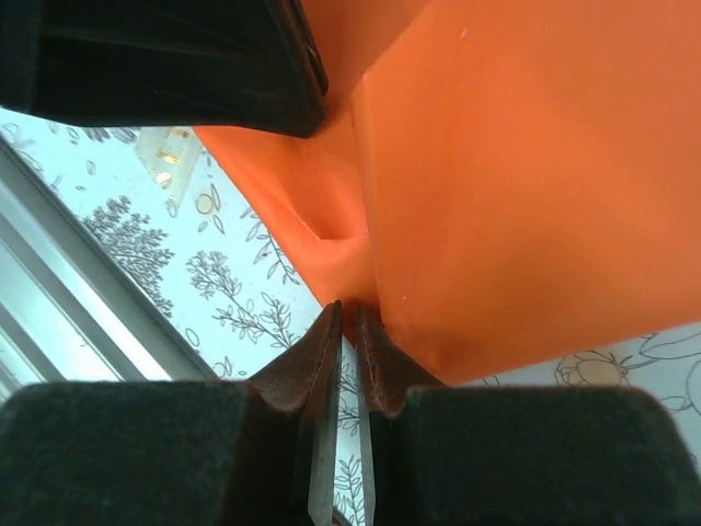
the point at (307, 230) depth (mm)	147
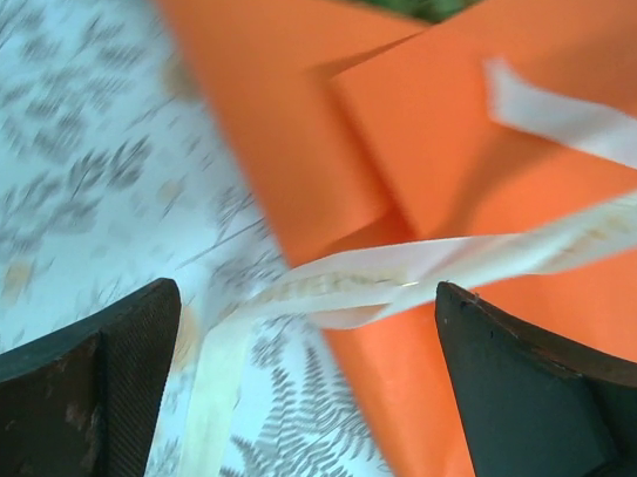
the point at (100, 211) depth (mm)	242
